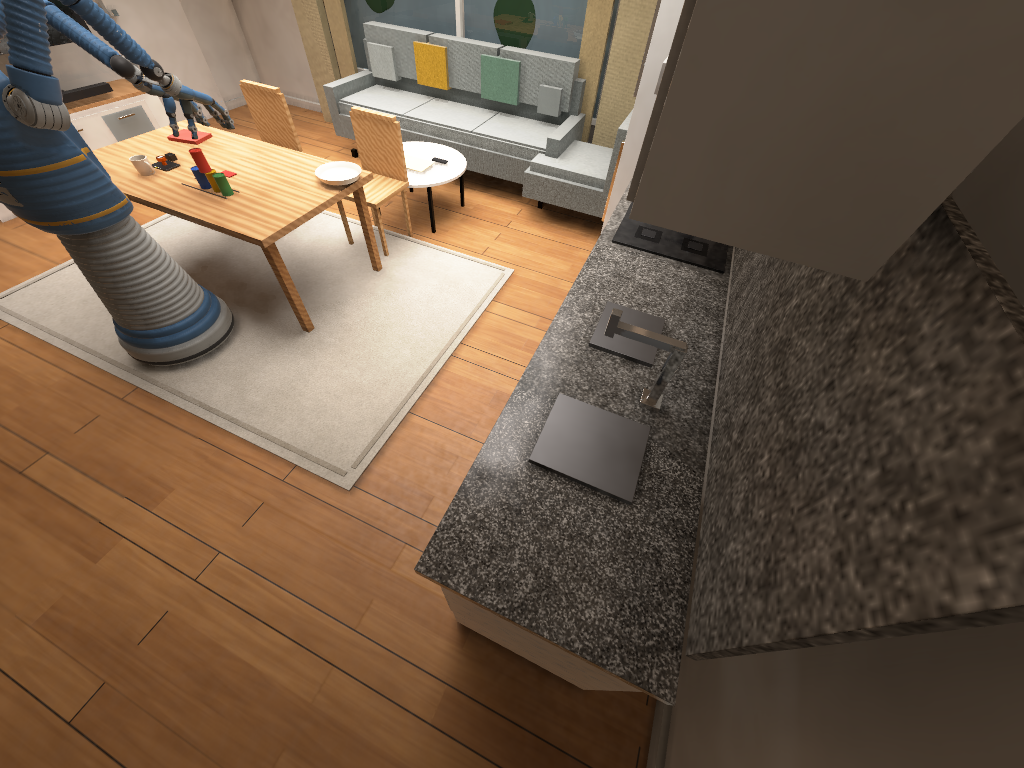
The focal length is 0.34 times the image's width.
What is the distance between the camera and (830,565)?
1.798 ft

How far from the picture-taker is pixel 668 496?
1.129m

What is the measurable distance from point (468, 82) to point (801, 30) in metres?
4.418

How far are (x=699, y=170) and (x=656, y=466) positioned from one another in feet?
2.804

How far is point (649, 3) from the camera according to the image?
3.070 m

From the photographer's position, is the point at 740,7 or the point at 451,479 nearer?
the point at 740,7

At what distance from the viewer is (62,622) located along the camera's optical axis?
158.0cm

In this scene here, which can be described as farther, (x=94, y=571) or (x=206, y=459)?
(x=206, y=459)

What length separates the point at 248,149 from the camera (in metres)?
2.670

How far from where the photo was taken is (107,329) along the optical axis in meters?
2.553

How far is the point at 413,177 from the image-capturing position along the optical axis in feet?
10.596

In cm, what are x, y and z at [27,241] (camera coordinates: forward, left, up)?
(311.1, 393.4, 115.7)

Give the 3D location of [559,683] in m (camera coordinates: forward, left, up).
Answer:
(1.554, -0.193, -1.215)

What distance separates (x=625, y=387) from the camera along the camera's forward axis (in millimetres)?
1376

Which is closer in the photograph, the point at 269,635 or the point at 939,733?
the point at 939,733

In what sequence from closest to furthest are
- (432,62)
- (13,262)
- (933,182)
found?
(933,182), (13,262), (432,62)

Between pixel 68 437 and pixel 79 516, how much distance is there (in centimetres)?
54.2

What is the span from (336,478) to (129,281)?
1531mm

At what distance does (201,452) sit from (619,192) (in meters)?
3.015

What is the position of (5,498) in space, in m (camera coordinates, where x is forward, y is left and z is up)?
(1.869, 2.471, -0.559)

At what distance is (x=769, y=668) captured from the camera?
1029mm

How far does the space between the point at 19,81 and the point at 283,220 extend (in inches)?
36.54

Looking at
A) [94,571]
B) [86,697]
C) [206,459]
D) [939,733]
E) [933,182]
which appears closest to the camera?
[933,182]
